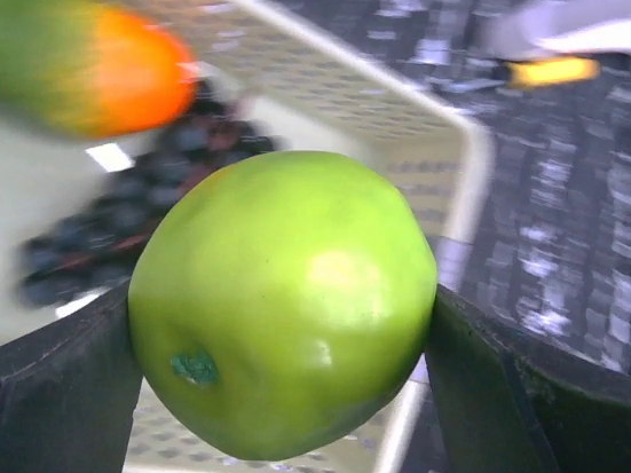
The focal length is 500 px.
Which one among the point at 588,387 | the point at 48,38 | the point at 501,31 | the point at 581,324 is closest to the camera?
the point at 588,387

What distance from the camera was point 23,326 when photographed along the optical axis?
247 mm

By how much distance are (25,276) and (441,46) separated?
0.316 meters

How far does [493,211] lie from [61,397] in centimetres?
37.6

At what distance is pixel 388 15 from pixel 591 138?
24.2 centimetres

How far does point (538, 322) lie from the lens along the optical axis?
446 mm

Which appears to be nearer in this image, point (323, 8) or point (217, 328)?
point (217, 328)

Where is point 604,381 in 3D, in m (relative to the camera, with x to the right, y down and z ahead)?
(0.043, 0.022, 0.075)

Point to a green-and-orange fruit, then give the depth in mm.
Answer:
(46, 49), 203 mm

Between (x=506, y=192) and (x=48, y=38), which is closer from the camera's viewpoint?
(x=48, y=38)

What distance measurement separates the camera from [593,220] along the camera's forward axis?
1.550 ft

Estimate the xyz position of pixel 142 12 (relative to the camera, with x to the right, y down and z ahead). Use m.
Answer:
(-0.085, -0.110, 0.236)

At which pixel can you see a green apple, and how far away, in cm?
[279, 301], 10.0 cm

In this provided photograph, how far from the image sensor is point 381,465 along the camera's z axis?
258mm

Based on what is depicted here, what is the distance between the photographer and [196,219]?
0.112 metres

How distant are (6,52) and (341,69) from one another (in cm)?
15.0

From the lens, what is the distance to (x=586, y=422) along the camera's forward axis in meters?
0.065

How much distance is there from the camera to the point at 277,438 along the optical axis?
0.108 m

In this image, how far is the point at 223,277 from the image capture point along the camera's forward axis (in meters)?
0.103
